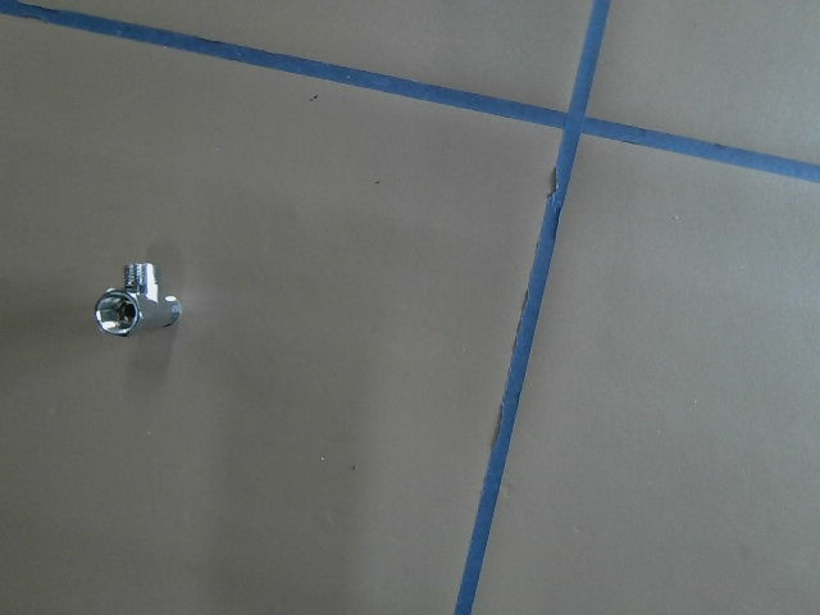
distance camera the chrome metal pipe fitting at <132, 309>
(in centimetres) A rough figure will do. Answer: 34 centimetres
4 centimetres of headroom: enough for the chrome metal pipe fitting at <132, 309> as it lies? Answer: no
